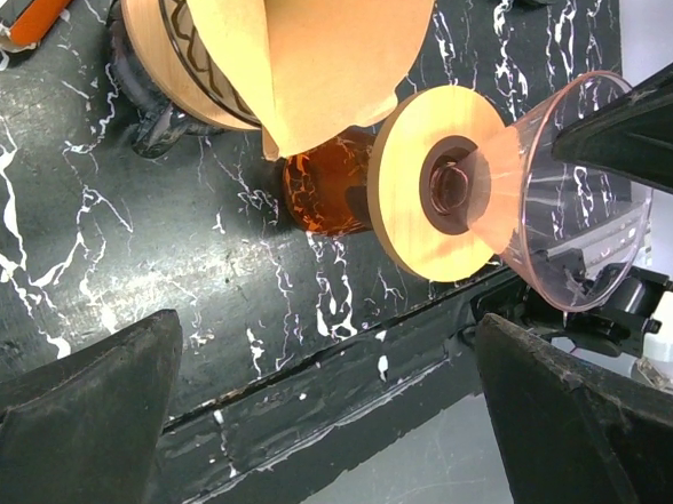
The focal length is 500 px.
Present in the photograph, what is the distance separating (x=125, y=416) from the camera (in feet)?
0.359

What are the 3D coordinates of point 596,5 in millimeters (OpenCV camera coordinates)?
(324, -307, 615)

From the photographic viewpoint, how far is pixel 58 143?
1.009 ft

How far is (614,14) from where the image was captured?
0.639 m

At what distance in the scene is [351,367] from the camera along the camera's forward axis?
1.512 feet

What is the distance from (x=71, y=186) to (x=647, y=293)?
1.629 feet

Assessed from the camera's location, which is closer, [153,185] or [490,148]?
[490,148]

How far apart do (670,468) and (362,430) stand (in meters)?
0.432

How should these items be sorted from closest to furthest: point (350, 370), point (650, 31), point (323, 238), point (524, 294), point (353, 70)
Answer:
1. point (353, 70)
2. point (323, 238)
3. point (350, 370)
4. point (524, 294)
5. point (650, 31)

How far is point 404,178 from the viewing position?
0.283 metres

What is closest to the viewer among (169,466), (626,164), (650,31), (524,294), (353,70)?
(353,70)

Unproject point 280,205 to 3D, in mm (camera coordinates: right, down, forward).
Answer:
(-45, -37, 399)

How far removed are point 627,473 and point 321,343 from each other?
0.370m

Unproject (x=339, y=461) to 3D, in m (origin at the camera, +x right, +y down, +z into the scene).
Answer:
(0.003, 0.196, 0.459)

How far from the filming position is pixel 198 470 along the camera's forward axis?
38.4 centimetres

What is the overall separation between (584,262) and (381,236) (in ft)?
0.353

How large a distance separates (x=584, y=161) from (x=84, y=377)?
0.260 m

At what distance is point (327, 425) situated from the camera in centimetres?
44.9

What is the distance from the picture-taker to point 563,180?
0.894 ft

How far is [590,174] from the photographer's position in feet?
0.894

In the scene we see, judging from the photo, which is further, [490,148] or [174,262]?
[174,262]

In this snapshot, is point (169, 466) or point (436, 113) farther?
point (169, 466)

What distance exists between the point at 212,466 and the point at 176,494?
0.032 metres
